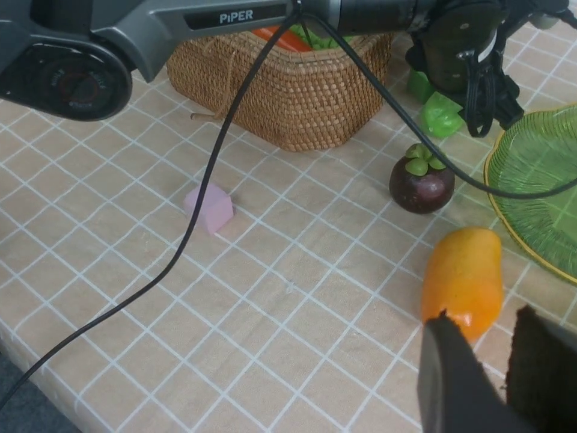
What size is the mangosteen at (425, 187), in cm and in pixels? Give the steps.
Actual size ≈ 6.2 cm
Opposite edges: (397, 162), (444, 205)
Size in the image = sqrt((444 - 397)^2 + (205 - 162)^2) = 64 px
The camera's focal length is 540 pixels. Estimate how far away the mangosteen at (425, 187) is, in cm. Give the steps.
Depth = focal length * actual size / size in the image = 540 * 6.2 / 64 = 52.3 cm
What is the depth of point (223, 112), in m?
0.65
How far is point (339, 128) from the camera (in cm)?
60.1
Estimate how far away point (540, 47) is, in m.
0.72
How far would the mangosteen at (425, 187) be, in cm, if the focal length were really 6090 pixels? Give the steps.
Depth = focal length * actual size / size in the image = 6090 * 6.2 / 64 = 590.0 cm
